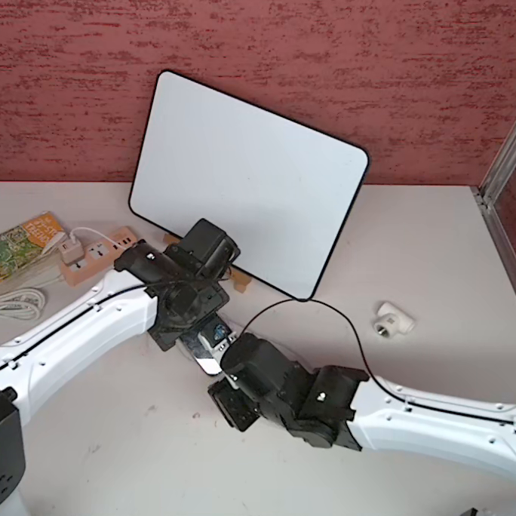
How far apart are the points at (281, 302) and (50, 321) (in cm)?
33.7
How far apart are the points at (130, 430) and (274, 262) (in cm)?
36.6
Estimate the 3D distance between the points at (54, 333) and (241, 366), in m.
0.222
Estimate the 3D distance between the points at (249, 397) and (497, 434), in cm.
26.5
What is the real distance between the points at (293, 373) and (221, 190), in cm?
40.4
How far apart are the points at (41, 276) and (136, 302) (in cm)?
56.9
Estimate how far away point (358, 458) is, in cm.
85.9
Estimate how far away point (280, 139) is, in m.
0.897
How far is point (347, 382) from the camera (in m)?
0.592
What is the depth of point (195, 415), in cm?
89.8
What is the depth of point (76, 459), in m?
0.857
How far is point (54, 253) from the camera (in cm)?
105.6
